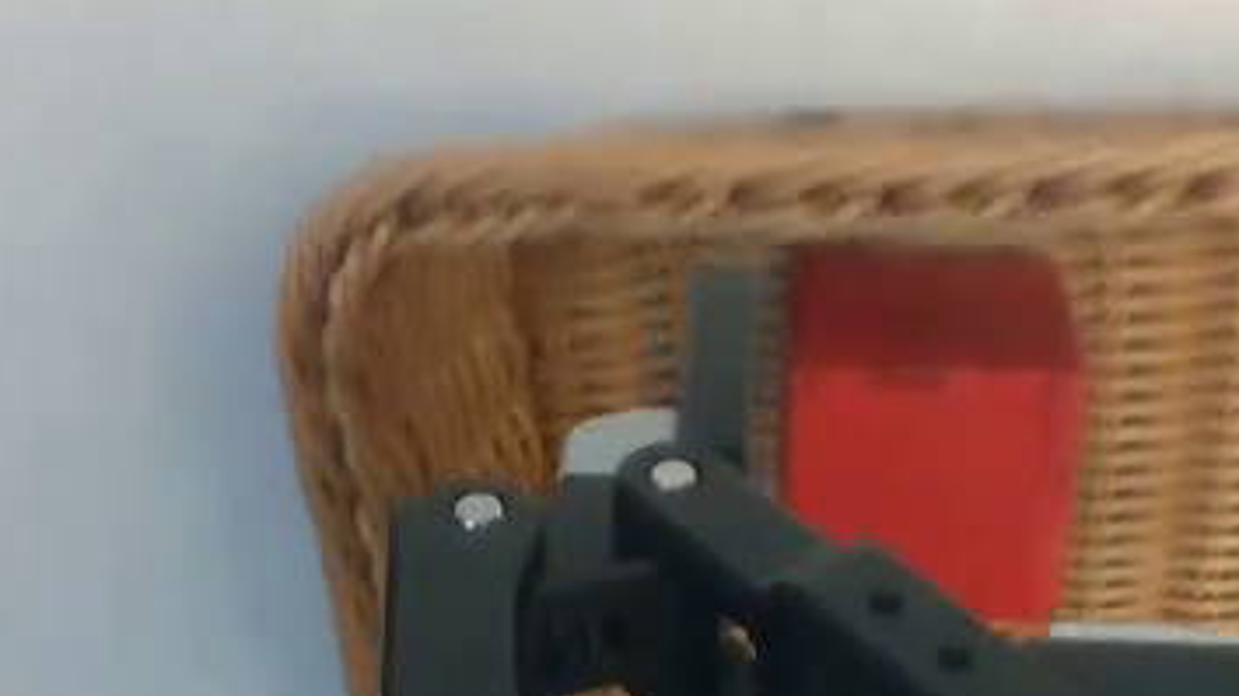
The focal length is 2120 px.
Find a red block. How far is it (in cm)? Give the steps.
Pixel: (932, 442)
Opposite edges: (787, 428), (1080, 439)
Size in pixels = sqrt((1080 - 787)^2 + (439 - 428)^2) = 293 px
Physical size: about 4.9 cm
Depth = focal length * physical size / size in pixels = 2120 * 4.9 / 293 = 35.5 cm
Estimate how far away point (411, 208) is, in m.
0.333
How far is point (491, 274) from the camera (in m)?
0.390
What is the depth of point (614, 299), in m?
0.398
